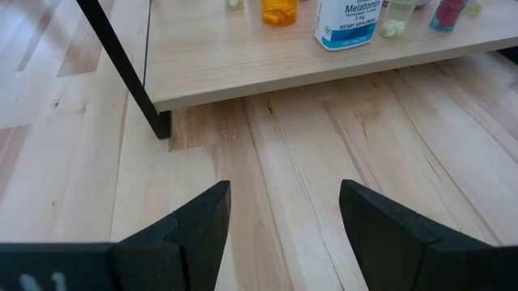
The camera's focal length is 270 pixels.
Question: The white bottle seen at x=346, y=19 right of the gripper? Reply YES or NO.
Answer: YES

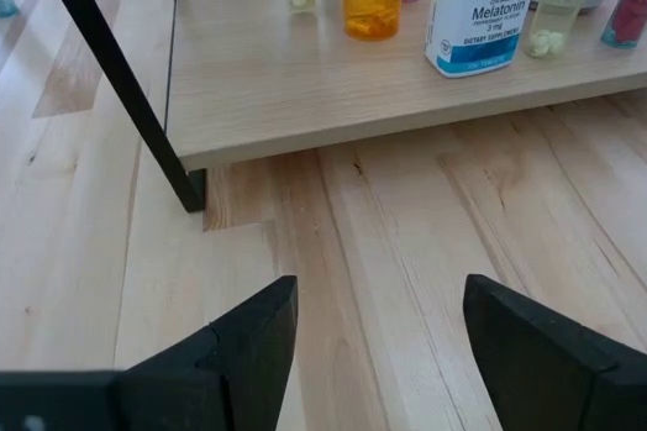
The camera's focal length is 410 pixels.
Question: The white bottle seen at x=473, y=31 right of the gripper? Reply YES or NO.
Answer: YES

